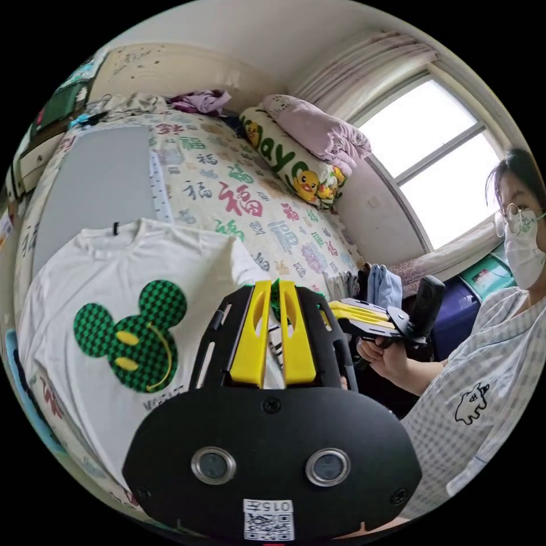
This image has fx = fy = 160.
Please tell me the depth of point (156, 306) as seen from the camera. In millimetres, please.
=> roughly 303 mm
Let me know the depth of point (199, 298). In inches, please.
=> roughly 14.7 in
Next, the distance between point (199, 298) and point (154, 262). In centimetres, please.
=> roughly 14.7 cm
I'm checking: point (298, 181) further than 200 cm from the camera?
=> nope
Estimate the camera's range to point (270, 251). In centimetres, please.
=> roughly 60.9 cm
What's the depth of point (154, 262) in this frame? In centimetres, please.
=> roughly 33.8 cm
